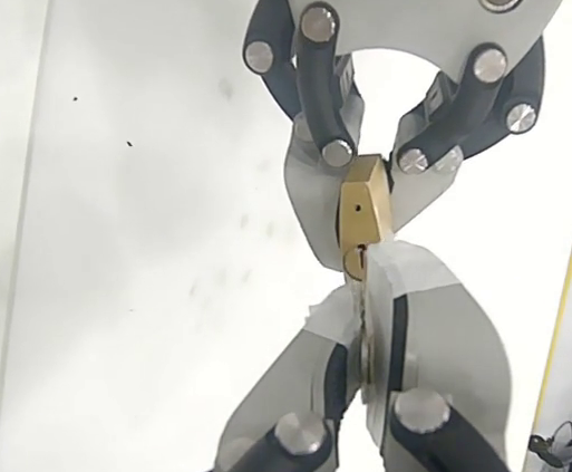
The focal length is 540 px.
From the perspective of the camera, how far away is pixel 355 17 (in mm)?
148

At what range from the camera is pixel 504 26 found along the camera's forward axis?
0.14 metres

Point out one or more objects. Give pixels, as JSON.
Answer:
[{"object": "keyhole", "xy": [349, 262]}, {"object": "flat silver key", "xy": [367, 350]}]

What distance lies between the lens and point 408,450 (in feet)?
0.27

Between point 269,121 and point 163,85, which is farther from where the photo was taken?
point 269,121

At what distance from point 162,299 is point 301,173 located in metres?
0.12

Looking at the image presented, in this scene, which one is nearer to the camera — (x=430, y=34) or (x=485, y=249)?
(x=430, y=34)

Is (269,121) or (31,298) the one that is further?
(269,121)

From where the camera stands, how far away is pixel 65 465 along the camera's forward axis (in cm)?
24.4

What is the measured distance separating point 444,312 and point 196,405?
0.21 meters

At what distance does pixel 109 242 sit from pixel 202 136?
0.07 metres

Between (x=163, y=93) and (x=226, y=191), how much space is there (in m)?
0.05

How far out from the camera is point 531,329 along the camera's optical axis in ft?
1.57

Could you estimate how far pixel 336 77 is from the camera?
0.525 feet

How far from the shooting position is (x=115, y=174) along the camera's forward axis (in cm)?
24.0

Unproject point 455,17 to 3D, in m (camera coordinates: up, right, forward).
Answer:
(0.058, 0.046, 0.142)

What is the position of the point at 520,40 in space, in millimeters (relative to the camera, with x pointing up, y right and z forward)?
(53, 64, 142)

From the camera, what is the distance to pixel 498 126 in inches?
6.33
